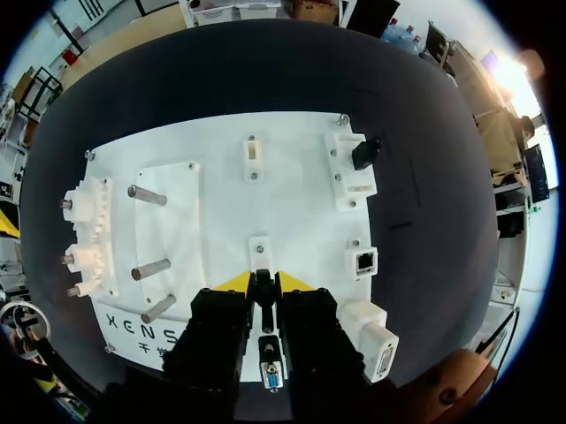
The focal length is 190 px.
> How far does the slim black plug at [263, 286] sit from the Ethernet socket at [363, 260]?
Around 7.8 centimetres, point to point.
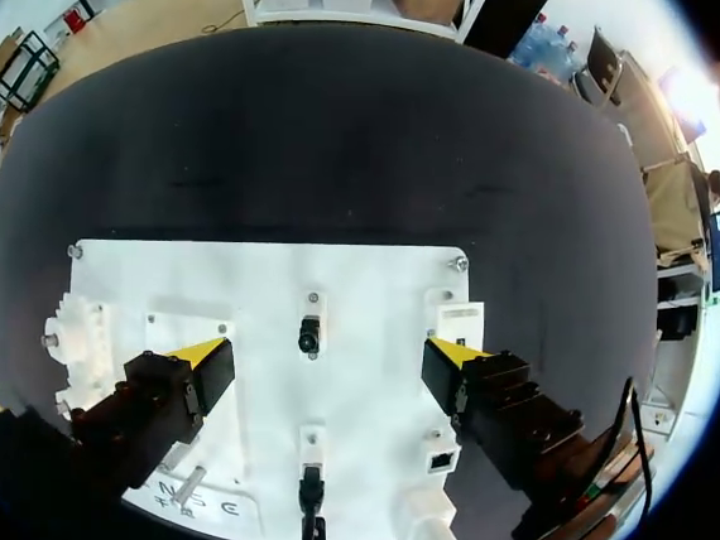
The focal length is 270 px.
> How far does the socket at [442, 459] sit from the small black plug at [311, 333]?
Around 11.7 centimetres, point to point.
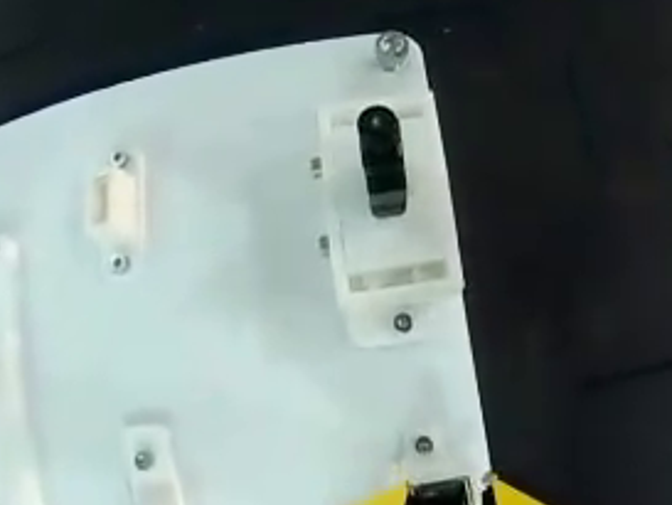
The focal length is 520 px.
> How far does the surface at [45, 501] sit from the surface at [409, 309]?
Around 13.2 centimetres, point to point.
